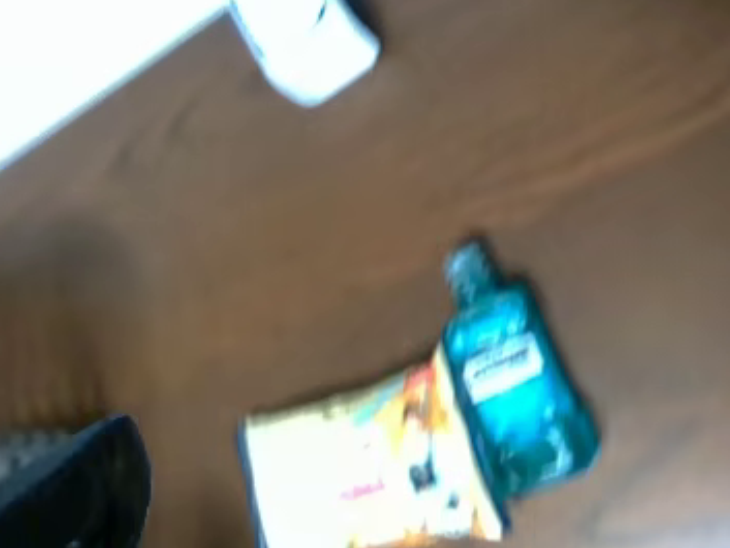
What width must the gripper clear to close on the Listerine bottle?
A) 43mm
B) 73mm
B

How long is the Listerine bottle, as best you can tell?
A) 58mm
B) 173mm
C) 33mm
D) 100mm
B

